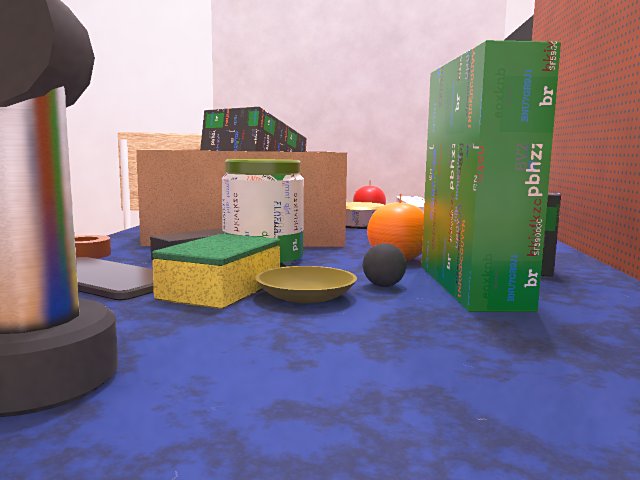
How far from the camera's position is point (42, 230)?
25.0cm

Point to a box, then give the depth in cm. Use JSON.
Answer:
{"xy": [248, 131], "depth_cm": 75.7}

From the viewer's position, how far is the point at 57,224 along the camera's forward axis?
25.7 cm

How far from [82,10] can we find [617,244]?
3.190 meters

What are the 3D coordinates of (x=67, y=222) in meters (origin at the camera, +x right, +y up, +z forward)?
(-0.127, 0.009, 0.264)

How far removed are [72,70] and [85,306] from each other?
12.6cm

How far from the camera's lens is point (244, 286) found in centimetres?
43.5

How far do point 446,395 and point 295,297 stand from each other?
6.54 inches

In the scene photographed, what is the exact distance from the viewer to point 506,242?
40.1 cm

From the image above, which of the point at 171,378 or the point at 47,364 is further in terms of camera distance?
the point at 171,378

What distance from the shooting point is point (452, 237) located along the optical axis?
0.453 meters

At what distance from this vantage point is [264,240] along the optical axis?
1.579 ft

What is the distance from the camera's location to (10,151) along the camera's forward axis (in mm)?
237

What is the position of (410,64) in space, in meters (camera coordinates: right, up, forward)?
(0.204, 0.396, 1.187)

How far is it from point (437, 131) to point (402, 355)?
260mm

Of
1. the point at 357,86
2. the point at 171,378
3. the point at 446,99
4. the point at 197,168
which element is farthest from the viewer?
the point at 357,86

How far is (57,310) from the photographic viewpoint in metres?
0.261

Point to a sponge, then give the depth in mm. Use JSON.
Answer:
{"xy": [213, 269], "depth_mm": 403}
